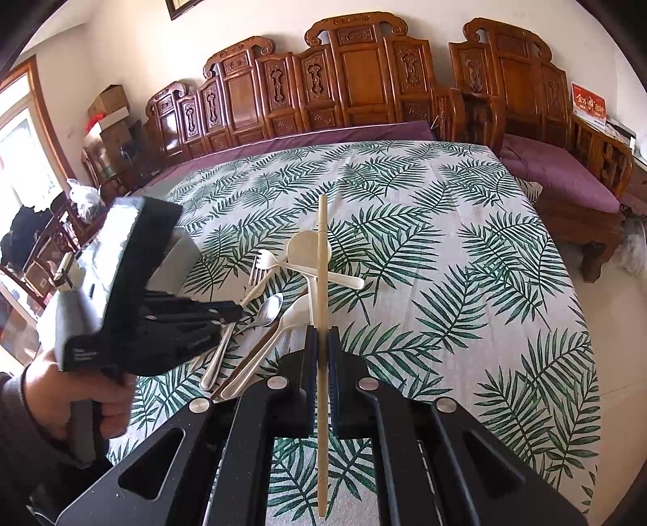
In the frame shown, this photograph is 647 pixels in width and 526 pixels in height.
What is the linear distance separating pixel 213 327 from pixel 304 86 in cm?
133.0

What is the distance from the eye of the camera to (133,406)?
0.692 feet

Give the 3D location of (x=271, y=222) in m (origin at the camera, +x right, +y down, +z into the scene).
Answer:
(-0.083, -0.083, 0.400)

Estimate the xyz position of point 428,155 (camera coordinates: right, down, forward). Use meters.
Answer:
(0.235, -0.259, 0.473)

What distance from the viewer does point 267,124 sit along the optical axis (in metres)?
1.210

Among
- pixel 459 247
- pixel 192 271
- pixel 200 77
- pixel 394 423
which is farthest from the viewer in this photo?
pixel 200 77

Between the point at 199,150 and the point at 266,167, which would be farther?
the point at 199,150

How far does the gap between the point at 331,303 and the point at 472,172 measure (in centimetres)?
39.1

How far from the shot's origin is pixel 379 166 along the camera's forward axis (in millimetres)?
469

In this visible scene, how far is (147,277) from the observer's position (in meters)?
0.116

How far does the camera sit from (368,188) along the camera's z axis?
41.5cm

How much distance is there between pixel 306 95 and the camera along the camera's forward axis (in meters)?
1.059

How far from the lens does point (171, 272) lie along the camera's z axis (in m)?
0.319

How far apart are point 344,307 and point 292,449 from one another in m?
0.151

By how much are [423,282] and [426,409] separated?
0.211 meters

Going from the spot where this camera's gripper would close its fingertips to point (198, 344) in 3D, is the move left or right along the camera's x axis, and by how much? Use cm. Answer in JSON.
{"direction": "left", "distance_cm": 8.1}

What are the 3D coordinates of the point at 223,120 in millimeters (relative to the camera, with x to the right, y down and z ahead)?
(-620, -954, 1260)

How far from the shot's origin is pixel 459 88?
0.803m

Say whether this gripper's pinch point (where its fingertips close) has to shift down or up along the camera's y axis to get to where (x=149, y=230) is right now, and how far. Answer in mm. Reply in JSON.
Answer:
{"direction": "up", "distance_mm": 60}

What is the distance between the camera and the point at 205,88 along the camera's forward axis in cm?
114.5

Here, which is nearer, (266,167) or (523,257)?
(523,257)

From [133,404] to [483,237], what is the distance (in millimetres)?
506

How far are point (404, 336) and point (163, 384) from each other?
0.276 metres

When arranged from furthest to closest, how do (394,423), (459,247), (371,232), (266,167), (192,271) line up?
(266,167), (192,271), (371,232), (459,247), (394,423)

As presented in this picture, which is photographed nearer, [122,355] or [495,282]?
[122,355]

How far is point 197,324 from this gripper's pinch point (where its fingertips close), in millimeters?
96

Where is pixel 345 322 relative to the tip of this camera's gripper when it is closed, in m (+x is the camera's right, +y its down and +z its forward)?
(0.023, 0.013, 0.119)
